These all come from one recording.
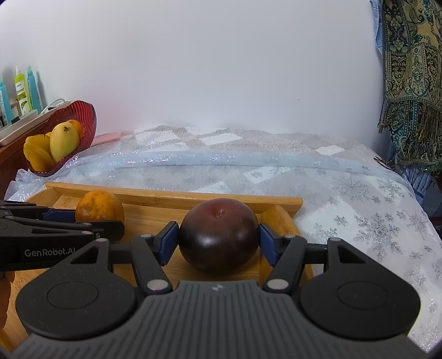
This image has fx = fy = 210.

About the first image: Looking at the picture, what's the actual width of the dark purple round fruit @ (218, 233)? 5.2 cm
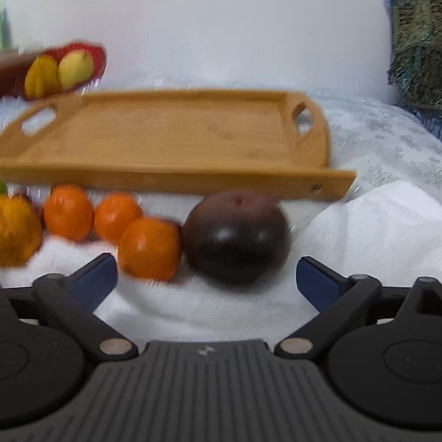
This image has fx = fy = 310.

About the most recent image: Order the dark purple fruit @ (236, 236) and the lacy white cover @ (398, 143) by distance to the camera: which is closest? the dark purple fruit
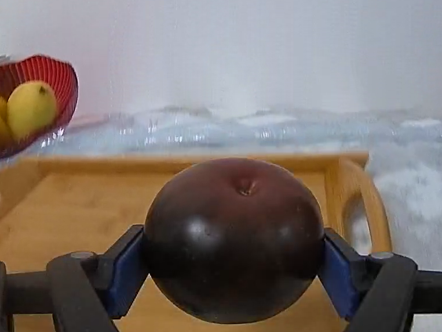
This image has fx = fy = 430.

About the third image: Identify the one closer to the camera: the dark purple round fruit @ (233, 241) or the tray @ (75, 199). the dark purple round fruit
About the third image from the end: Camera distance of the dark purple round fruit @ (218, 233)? 11.8 cm
